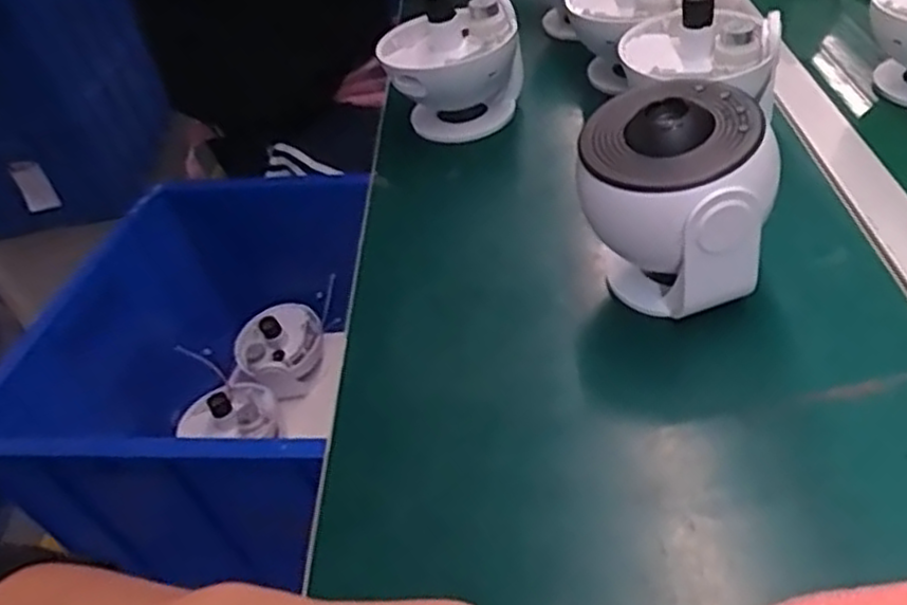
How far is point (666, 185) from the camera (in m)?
0.402
